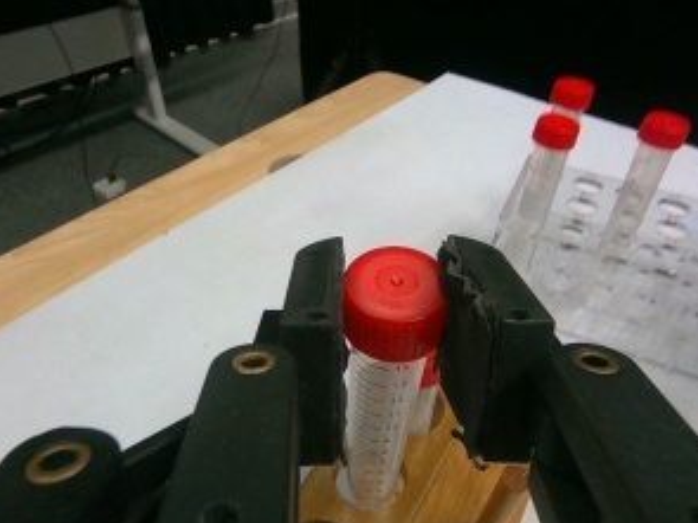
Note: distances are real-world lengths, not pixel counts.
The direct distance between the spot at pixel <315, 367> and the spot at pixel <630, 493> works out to four centimetres.
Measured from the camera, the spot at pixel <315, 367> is seven centimetres away.
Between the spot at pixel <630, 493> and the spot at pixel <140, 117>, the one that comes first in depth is the spot at pixel <630, 493>.
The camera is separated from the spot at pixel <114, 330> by thirty-one centimetres.
